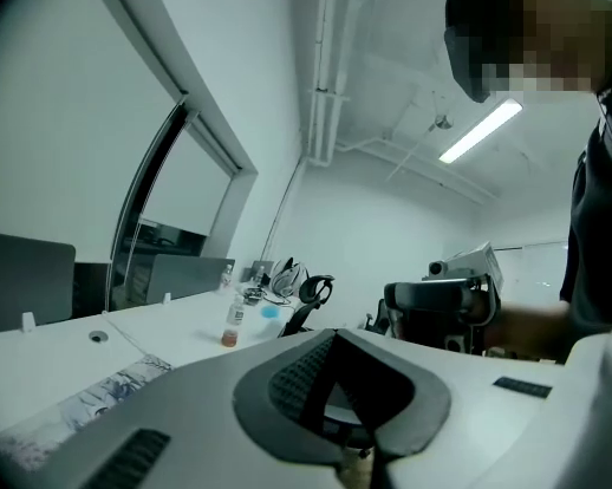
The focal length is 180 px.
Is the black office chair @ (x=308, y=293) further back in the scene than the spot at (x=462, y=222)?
nope
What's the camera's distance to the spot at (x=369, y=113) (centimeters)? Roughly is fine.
The spot at (x=369, y=113) sits about 209 centimeters away.
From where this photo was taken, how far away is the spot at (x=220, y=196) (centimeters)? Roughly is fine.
Its depth is about 149 centimeters.
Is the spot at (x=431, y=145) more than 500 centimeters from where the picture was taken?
nope
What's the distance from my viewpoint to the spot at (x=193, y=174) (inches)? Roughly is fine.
About 42 inches.
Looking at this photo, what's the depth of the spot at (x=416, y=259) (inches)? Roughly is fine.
The camera is 111 inches from the spot at (x=416, y=259).
